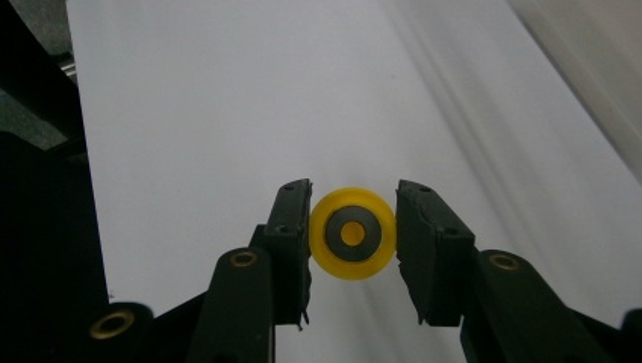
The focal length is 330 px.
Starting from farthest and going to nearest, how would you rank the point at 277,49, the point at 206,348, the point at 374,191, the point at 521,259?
the point at 277,49 > the point at 374,191 > the point at 521,259 > the point at 206,348

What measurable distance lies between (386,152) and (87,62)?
195 mm

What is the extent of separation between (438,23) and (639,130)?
0.109 m

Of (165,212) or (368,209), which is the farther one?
(165,212)

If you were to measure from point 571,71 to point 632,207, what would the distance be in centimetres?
7.1

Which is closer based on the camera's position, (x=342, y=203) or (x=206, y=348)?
(x=206, y=348)

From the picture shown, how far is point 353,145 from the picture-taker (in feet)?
0.547

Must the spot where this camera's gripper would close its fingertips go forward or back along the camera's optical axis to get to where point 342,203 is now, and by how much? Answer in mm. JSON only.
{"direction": "back", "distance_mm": 25}

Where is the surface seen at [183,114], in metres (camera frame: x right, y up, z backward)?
(-0.077, 0.038, -0.185)

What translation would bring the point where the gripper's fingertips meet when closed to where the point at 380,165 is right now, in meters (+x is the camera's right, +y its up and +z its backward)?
(0.021, 0.014, -0.049)

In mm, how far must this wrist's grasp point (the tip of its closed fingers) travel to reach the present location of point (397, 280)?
55

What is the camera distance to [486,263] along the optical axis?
6.6cm

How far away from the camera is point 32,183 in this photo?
228 mm

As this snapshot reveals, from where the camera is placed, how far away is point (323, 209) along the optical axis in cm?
8.8

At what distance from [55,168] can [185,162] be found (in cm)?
15.3

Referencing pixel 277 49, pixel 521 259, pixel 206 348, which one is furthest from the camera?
pixel 277 49

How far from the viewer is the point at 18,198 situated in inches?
8.38

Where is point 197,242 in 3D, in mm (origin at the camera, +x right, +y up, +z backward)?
(-60, -30, -162)

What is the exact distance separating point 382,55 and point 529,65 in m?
0.075

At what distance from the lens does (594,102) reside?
0.520 ft

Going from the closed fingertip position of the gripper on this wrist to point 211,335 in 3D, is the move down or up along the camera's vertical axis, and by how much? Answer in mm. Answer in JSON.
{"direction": "down", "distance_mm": 16}

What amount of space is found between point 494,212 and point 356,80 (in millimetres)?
95

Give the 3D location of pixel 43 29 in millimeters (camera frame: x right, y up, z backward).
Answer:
(-985, 540, -1163)

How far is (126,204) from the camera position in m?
0.173

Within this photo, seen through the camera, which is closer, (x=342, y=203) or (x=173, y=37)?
(x=342, y=203)

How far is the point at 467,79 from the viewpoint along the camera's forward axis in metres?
0.171

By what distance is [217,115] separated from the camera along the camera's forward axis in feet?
0.598
